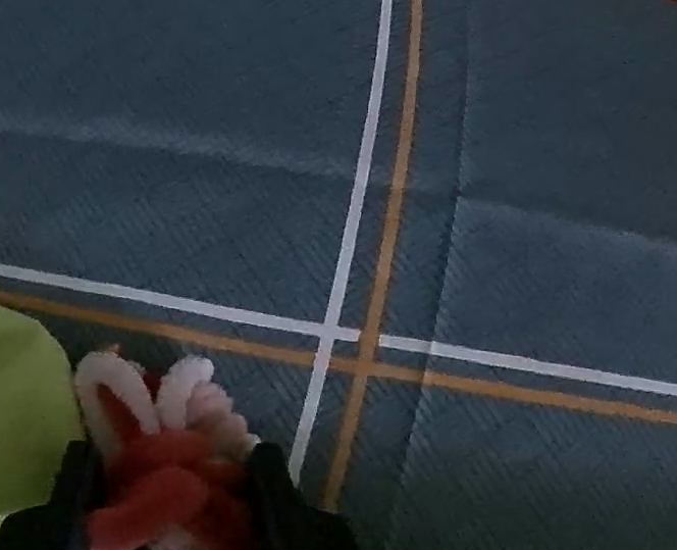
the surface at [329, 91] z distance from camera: 17.4cm
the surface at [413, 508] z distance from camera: 13.4cm
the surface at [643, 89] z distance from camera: 18.4cm
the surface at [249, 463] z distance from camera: 11.4cm
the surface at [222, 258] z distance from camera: 15.3cm
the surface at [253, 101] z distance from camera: 17.2cm
